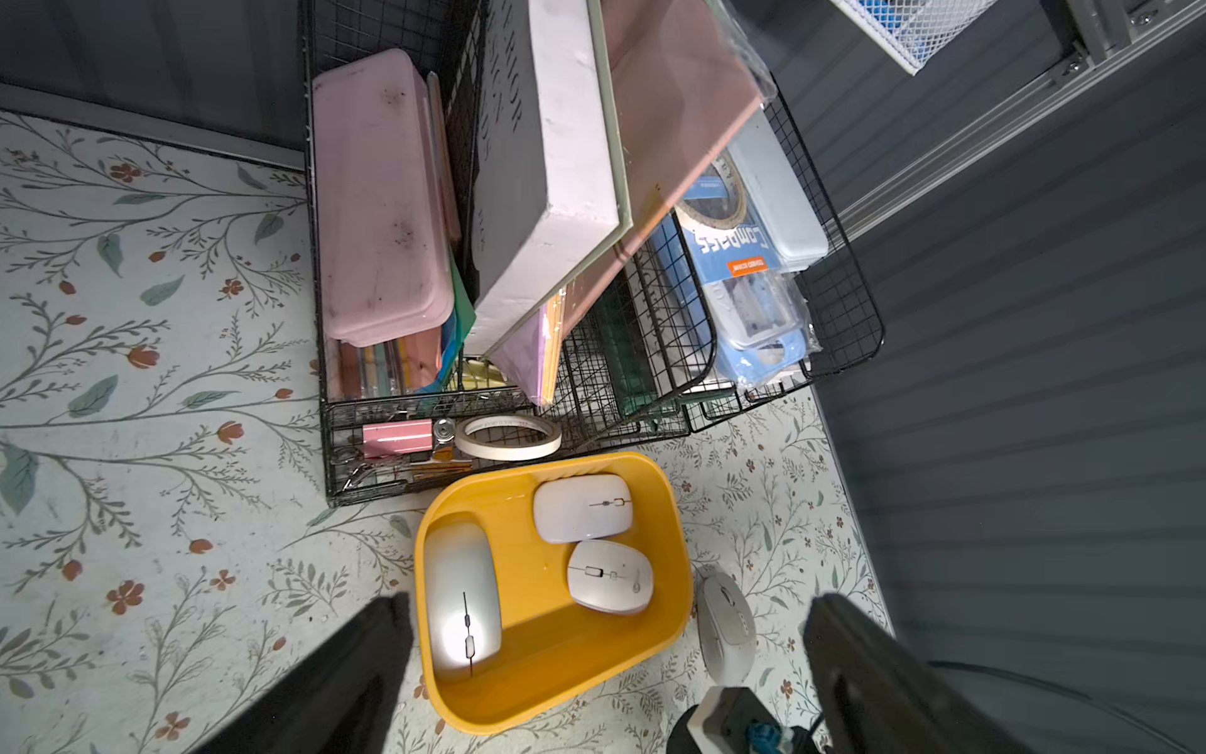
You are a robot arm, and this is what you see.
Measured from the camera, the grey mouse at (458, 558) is 34 centimeters away.
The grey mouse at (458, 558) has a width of 5 centimeters.
